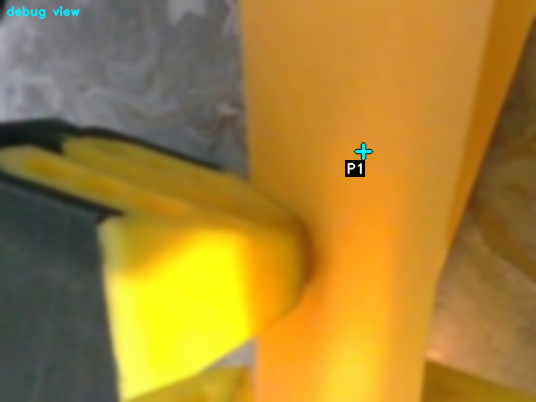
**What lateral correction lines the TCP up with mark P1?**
Right 0.008 m

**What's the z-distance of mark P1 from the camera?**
0.120 m

